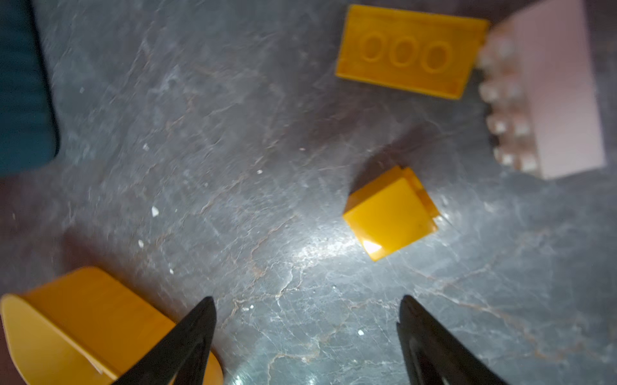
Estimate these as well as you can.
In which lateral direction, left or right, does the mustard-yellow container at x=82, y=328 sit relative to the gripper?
left
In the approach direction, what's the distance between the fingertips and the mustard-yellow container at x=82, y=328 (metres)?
0.067
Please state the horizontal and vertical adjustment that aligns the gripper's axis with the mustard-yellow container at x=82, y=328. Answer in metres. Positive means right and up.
(-0.209, -0.118)
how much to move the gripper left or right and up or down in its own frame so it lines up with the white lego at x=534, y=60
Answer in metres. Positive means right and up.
(0.090, 0.091)
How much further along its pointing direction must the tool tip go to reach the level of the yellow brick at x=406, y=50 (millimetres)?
65
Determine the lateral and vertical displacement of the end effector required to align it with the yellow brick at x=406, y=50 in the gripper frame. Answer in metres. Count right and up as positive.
(0.053, 0.096)
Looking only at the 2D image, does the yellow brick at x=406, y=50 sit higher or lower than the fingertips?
higher
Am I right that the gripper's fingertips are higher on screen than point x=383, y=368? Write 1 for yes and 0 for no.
1
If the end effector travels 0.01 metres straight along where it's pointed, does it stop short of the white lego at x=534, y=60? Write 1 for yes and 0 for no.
1
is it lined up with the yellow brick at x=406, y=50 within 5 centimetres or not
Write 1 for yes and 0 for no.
0
